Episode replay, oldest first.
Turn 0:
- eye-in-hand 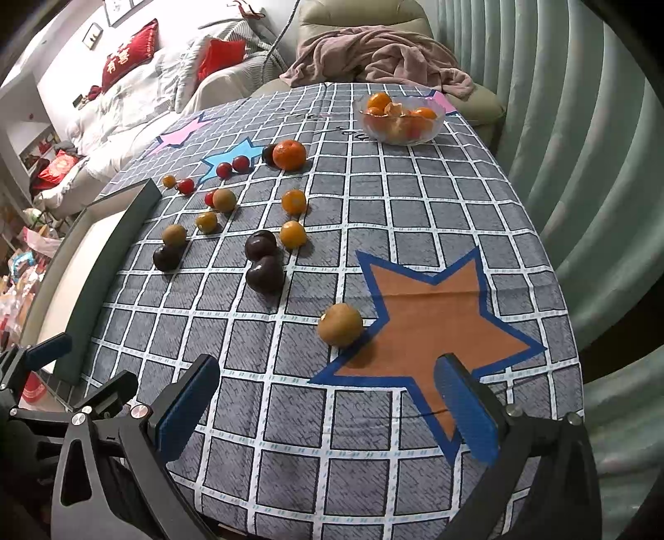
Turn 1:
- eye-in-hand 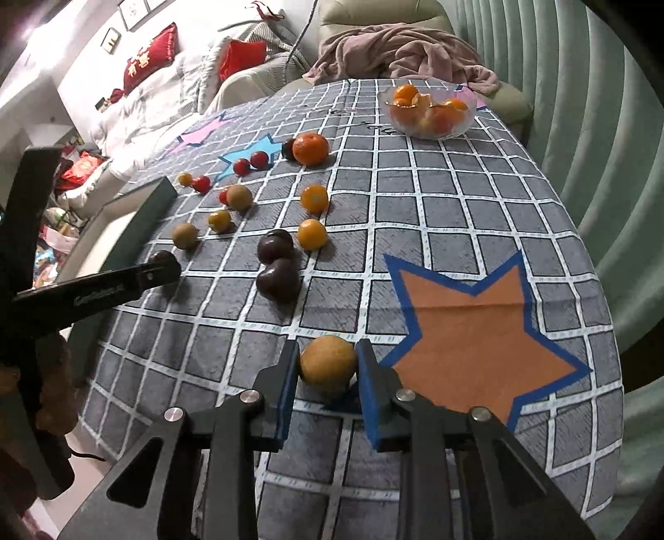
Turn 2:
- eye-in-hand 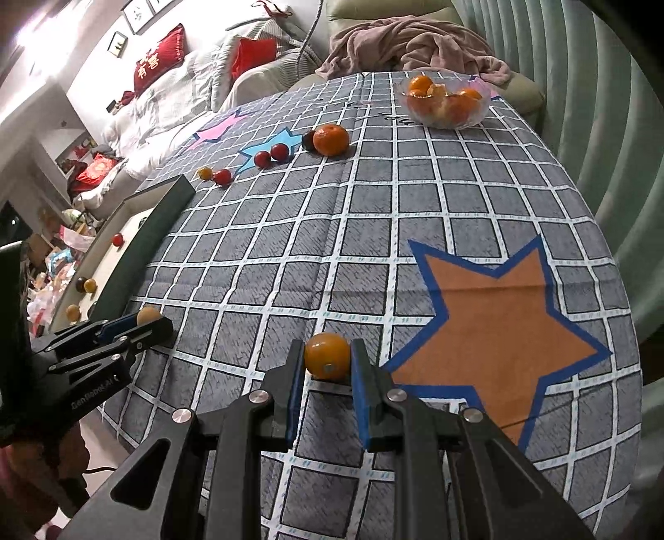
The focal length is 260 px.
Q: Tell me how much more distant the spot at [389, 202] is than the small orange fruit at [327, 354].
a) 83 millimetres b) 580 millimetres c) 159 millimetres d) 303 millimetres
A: a
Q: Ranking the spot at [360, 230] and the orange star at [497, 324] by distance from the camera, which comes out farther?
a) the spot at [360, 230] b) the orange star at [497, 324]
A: a
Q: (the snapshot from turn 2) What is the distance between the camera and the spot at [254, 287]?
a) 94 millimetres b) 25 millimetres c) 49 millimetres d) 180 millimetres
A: d
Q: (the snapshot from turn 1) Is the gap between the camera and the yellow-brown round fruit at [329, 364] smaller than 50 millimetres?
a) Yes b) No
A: b
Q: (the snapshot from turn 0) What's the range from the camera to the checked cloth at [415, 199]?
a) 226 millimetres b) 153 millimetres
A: a
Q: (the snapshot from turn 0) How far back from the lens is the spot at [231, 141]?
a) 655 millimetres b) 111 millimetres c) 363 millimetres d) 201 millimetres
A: c
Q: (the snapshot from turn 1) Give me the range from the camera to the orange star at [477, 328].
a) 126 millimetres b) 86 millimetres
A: a
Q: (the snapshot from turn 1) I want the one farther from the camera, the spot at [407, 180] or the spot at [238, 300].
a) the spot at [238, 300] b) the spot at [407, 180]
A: b
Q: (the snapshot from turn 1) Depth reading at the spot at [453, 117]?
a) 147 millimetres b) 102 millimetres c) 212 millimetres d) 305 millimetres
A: c
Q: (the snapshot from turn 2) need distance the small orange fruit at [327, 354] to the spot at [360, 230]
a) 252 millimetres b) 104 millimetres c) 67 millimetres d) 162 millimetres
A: b
